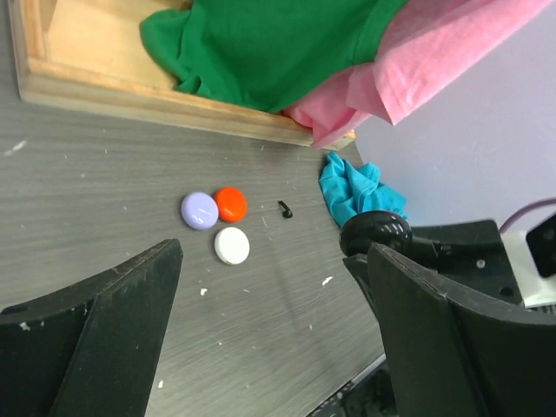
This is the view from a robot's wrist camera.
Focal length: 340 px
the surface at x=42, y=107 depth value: 35.5 cm
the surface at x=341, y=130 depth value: 50.5 cm
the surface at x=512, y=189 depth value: 64.8 cm
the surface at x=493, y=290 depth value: 24.4 cm
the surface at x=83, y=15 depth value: 42.6 cm
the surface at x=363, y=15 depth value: 37.5 cm
